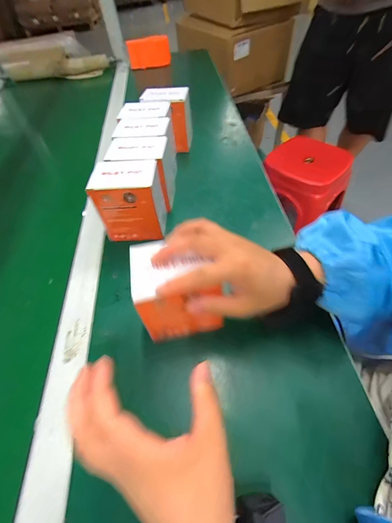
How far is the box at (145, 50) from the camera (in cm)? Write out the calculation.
Opposite edges: (128, 56), (170, 48)
Actual size: about 14.4 cm
Apparent size = sqrt((170 - 128)^2 + (56 - 48)^2) = 43 px
Focal length: about 260 px
Depth = focal length * actual size / apparent size = 260 * 14.4 / 43 = 87.1 cm
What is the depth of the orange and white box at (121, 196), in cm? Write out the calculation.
Opposite edges: (86, 193), (162, 193)
Actual size: about 11.6 cm
Apparent size = 162 - 86 = 76 px
Depth = focal length * actual size / apparent size = 260 * 11.6 / 76 = 39.7 cm
